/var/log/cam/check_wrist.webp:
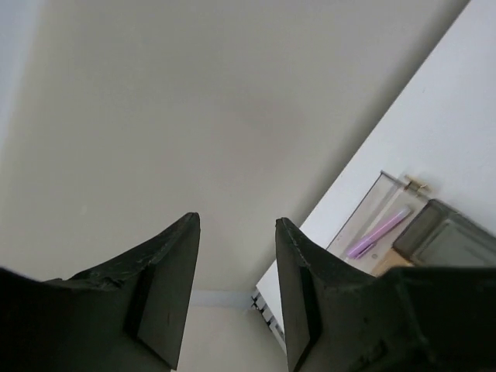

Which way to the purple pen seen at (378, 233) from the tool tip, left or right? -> right
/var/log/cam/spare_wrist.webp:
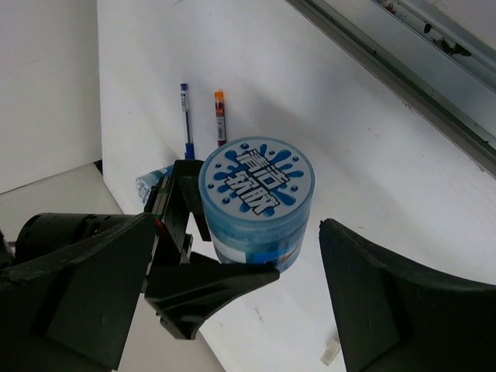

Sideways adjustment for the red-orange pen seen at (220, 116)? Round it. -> left by 0.03 meters
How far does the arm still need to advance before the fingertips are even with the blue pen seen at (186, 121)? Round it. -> approximately 0.26 meters
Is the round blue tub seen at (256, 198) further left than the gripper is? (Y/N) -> N
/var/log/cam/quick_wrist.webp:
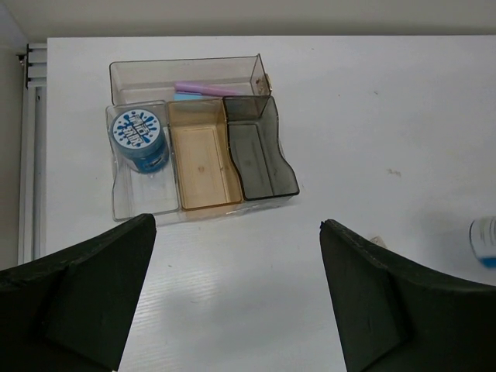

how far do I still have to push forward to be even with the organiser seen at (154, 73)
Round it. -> approximately 0.35 meters
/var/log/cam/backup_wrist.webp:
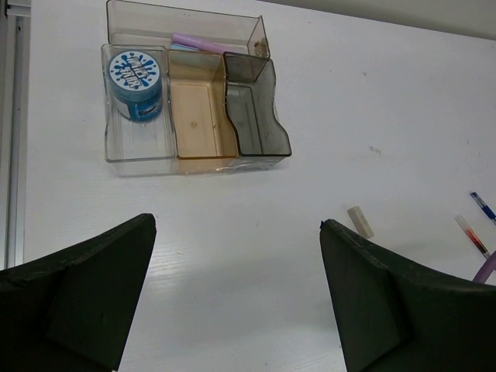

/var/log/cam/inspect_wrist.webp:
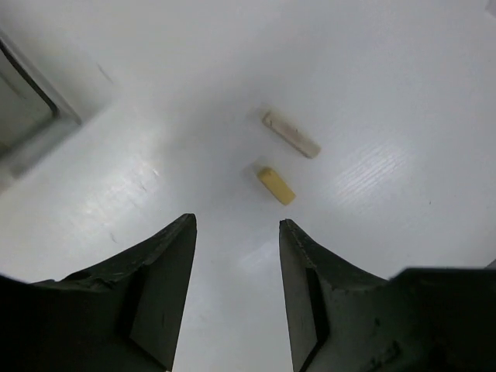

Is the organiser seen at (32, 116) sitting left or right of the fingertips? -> left
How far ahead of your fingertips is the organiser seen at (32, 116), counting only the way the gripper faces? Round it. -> approximately 0.11 meters
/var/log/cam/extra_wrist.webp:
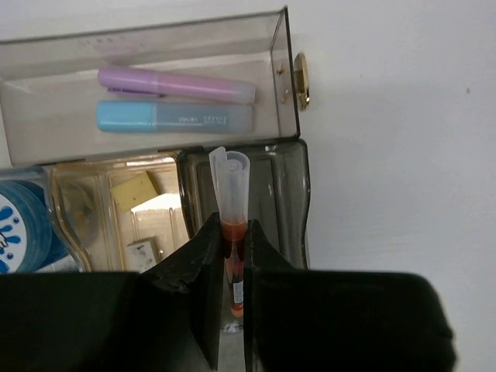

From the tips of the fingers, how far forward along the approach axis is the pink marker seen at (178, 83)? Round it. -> approximately 0.12 meters
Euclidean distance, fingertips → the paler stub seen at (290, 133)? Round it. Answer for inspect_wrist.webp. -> approximately 0.13 meters
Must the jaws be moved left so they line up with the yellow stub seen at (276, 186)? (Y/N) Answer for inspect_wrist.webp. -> N
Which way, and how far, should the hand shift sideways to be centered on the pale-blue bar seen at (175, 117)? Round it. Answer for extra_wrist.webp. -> left by 0.05 meters
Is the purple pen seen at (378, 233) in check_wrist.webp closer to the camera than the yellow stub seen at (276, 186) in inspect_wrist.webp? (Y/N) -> N
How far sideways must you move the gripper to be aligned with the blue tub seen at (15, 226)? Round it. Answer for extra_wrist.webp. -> left by 0.13 meters
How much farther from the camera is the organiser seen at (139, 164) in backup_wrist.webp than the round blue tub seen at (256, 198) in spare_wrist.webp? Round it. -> 0.22 meters
